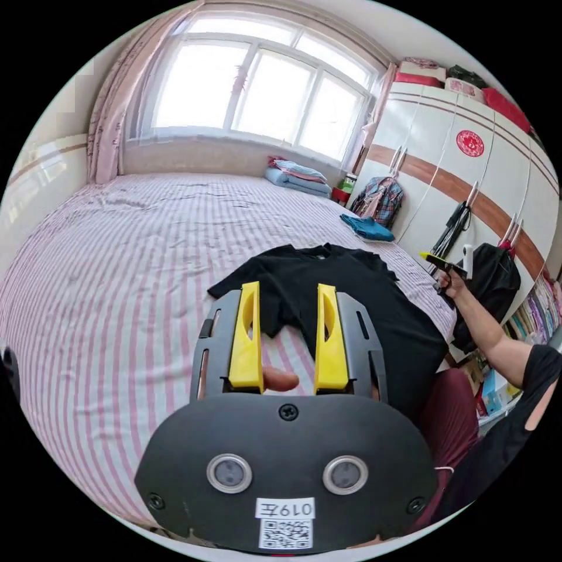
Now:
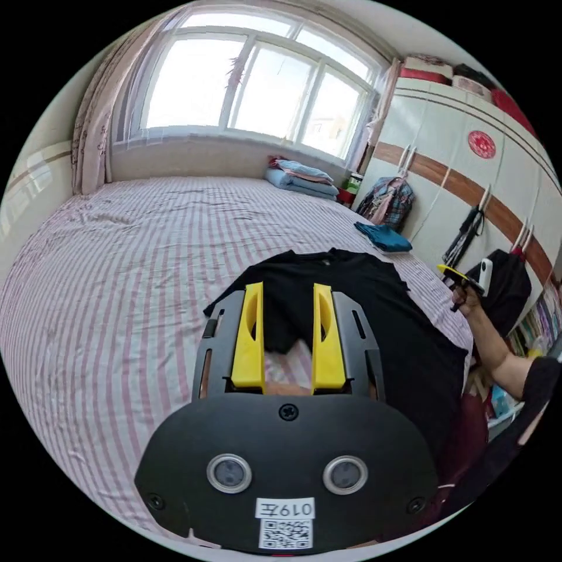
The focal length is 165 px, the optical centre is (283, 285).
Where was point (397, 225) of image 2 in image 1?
[386, 221]
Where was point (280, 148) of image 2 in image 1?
[279, 150]
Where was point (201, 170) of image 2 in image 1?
[206, 168]
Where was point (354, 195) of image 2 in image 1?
[349, 194]
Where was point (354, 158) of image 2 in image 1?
[350, 160]
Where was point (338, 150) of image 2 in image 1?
[335, 152]
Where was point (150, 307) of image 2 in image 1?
[166, 258]
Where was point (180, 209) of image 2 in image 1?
[189, 197]
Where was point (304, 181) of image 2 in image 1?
[299, 179]
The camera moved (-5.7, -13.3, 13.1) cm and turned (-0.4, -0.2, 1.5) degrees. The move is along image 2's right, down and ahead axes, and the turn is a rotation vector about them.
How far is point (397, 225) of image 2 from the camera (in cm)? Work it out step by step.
In image 1: (386, 221)
Lens distortion: too large to triangulate
Estimated depth ≈ 158.0 cm
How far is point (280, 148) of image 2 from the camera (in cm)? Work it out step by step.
In image 1: (279, 150)
Lens distortion: too large to triangulate
Estimated depth ≈ 158.1 cm
